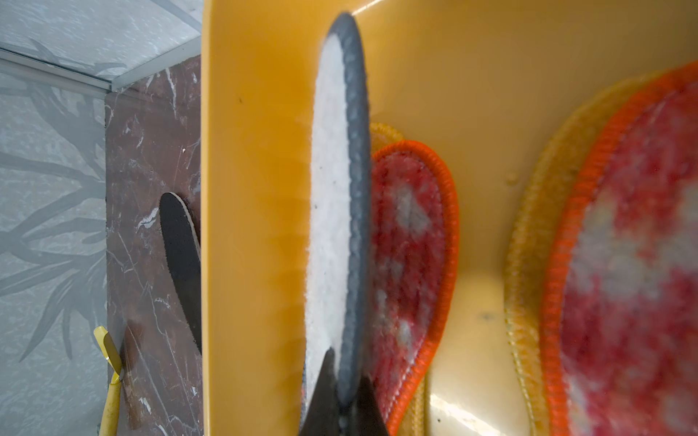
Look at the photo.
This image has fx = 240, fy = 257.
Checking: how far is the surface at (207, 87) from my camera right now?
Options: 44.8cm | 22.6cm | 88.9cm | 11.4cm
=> 11.4cm
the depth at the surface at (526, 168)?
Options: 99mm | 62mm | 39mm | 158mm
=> 99mm
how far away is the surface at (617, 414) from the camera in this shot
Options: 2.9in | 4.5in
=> 2.9in
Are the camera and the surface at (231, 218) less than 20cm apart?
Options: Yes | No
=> Yes
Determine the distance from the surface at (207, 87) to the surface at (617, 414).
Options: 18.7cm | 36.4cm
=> 18.7cm
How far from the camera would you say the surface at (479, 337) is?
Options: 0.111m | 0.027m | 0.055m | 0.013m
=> 0.111m
